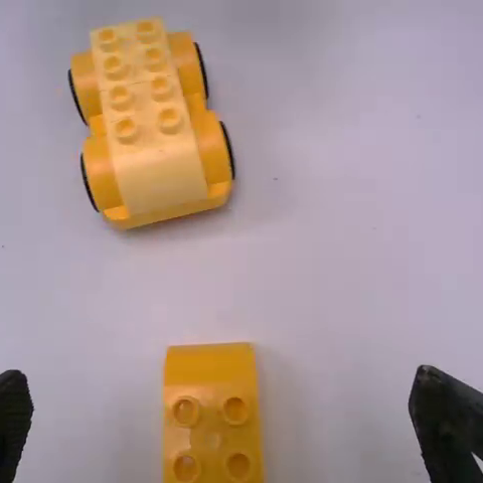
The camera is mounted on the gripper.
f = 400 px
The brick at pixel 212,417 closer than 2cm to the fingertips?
no

